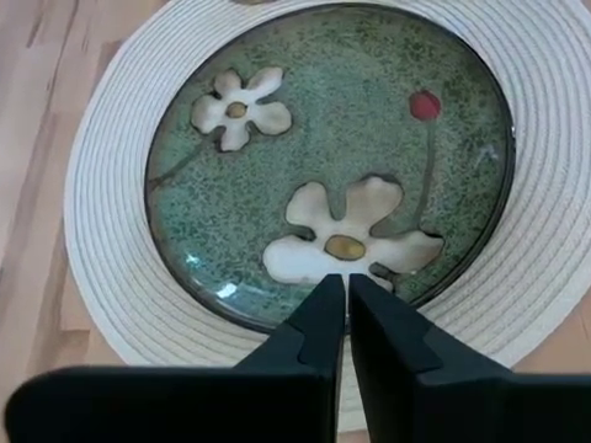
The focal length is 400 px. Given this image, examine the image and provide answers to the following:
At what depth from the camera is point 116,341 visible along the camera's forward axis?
244 mm

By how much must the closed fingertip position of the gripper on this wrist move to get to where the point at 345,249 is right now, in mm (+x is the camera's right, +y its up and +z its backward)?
(13, 5, -107)

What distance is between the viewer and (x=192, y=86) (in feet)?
0.889

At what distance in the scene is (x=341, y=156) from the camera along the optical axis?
0.237 meters

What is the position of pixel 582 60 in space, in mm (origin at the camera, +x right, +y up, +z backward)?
(169, 95, -227)

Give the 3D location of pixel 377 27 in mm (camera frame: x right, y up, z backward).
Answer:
(52, 123, -252)

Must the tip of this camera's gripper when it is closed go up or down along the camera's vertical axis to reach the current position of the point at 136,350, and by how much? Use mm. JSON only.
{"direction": "down", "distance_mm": 56}

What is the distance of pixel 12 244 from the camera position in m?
0.299

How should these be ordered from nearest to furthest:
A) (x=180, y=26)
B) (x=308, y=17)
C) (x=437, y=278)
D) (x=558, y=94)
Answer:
(x=437, y=278)
(x=558, y=94)
(x=308, y=17)
(x=180, y=26)

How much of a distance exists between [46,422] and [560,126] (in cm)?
25.7

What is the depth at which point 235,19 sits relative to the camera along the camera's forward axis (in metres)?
0.318

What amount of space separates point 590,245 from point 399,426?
18.2 cm

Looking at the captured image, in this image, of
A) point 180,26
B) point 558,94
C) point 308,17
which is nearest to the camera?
point 558,94

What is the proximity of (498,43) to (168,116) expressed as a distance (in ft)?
0.711

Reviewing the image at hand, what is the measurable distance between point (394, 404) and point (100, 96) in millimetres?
341

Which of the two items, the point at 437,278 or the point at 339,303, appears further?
the point at 437,278

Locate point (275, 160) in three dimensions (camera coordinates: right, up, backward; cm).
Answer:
(-1.2, 3.8, -24.9)

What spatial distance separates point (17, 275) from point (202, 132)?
16.8 centimetres

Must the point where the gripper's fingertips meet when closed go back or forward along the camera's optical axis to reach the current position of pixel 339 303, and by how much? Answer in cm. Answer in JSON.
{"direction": "back", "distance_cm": 2.5}

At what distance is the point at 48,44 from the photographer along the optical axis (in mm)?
376

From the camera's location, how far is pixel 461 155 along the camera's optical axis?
0.212 meters

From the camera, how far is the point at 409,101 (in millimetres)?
238

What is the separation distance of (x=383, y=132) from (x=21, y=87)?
0.331 metres

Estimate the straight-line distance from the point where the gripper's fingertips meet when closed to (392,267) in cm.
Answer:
10.0

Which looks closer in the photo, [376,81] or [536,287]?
[536,287]

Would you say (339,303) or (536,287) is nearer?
(339,303)

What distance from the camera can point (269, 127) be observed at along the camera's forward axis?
0.849ft
